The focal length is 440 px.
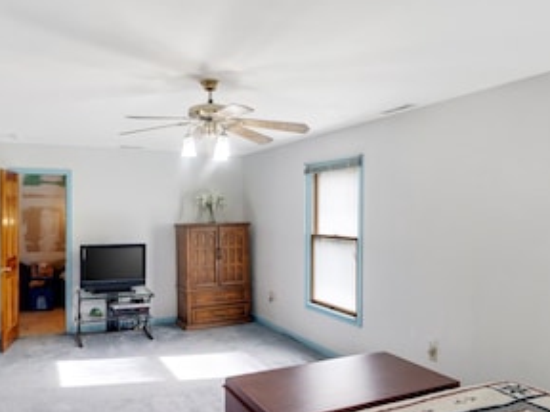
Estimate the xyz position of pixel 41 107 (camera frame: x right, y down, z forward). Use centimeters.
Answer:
(-191, -79, 342)

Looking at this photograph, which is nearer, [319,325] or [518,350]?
[518,350]

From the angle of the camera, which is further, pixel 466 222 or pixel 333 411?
pixel 466 222

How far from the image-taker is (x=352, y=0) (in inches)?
71.9

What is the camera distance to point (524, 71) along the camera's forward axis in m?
2.83

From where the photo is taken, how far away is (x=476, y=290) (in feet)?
10.9

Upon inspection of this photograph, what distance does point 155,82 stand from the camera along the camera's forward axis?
2811 mm

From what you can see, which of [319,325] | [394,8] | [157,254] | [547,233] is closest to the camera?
[394,8]

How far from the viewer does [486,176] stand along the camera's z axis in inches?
128

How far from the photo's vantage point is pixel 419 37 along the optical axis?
88.1 inches

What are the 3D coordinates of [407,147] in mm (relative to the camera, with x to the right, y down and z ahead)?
(1116, -496, 3900)

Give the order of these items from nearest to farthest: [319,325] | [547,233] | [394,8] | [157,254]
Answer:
[394,8] < [547,233] < [319,325] < [157,254]

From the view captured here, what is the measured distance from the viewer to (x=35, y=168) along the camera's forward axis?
17.0 ft

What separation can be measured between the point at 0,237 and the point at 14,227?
55cm

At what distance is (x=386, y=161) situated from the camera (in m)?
4.11

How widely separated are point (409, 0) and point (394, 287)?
2721 mm

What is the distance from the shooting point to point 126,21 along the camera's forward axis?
1.92 meters

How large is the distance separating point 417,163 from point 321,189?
1.47 meters

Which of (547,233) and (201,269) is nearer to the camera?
(547,233)

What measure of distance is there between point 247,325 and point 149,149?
272 cm

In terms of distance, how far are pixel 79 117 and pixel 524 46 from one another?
3327 millimetres

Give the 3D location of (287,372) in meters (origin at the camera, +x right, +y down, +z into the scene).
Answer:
(0.06, 0.98, 2.57)

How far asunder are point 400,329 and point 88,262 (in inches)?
145
